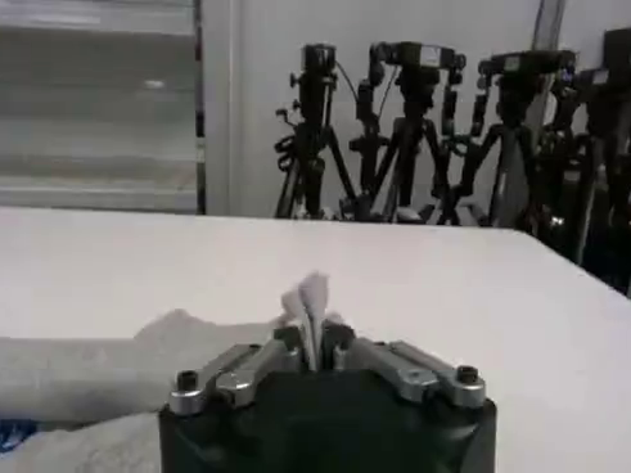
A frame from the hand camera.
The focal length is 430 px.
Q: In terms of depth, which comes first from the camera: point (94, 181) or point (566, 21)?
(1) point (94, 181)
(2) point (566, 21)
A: 1
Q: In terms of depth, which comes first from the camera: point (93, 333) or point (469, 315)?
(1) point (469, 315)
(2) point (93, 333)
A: 2
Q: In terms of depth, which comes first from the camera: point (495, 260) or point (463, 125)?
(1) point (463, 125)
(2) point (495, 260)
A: 2
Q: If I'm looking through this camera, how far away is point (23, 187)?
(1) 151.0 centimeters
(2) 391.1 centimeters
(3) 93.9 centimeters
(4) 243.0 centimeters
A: 3
